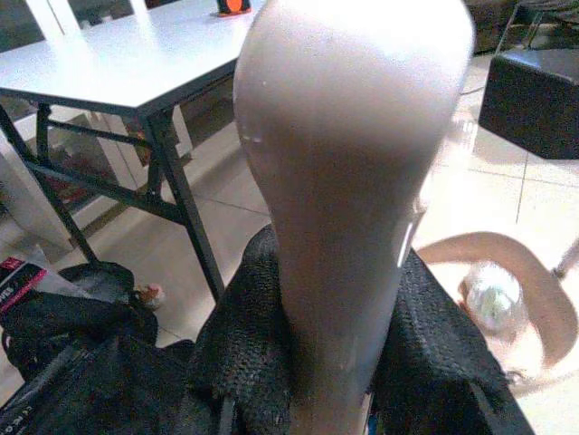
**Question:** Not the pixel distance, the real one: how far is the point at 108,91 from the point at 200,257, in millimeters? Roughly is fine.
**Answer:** 309

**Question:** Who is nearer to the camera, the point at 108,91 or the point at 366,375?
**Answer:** point at 366,375

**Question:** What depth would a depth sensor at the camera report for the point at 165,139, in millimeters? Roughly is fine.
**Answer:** 508

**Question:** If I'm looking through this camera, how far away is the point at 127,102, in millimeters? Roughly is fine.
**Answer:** 449

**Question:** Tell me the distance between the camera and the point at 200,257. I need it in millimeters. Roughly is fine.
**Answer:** 668

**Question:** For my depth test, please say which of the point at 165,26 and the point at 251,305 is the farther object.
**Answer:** point at 165,26

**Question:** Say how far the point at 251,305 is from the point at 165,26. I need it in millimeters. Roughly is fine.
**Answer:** 931

